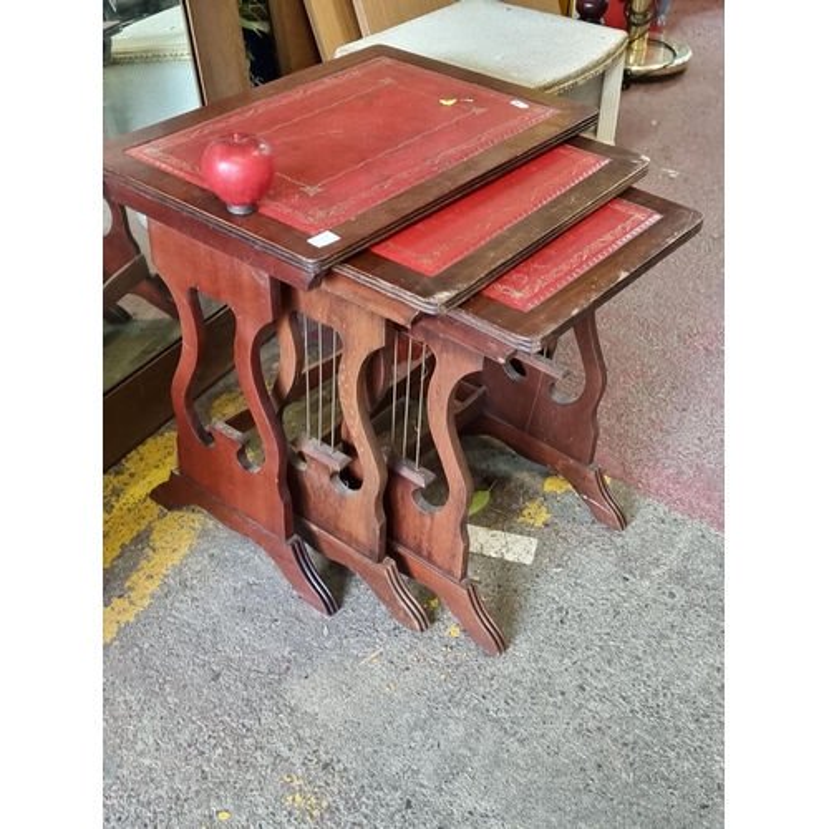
Q1. what is distance of the red leather table top located at (344,153) to the camera
[centimetres]
A1. 158

Q2. Estimate the distance from the camera to the spot at (158,489). [centimetres]
A2. 184

Q3. Let me know the depth of the curved table foot located at (257,534). [centimetres]
A3. 175

Q4. The spot at (251,307) — depth, in centimetres?
A4. 155

Q5. What's the 3D distance the red leather table top located at (344,153) to the spot at (635,335), in centimetres?
A5. 76

Q6. Please identify which of the spot at (569,584) and the spot at (635,335) is nearest the camera.
A6. spot at (569,584)

